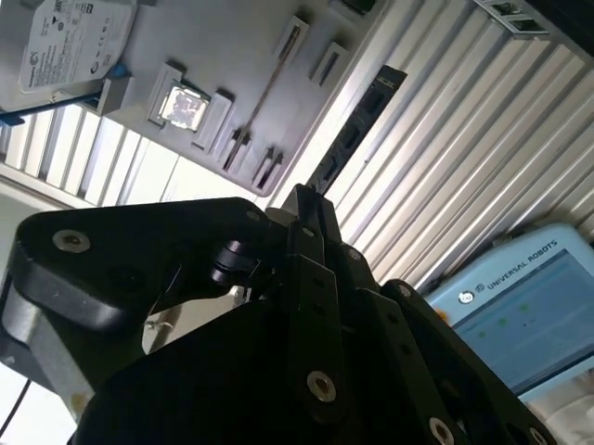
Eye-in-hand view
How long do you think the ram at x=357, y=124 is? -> 56 mm.
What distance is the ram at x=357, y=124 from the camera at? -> 144 mm.
